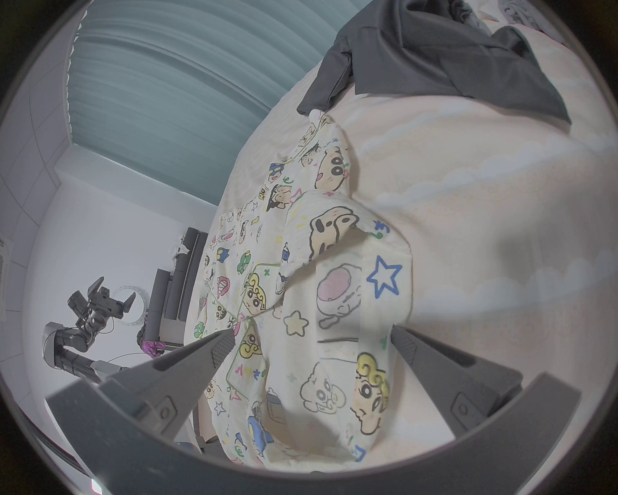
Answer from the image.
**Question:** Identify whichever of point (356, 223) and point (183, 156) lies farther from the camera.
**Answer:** point (183, 156)

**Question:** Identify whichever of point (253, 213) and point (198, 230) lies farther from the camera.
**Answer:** point (198, 230)

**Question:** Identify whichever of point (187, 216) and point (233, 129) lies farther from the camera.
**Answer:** point (187, 216)

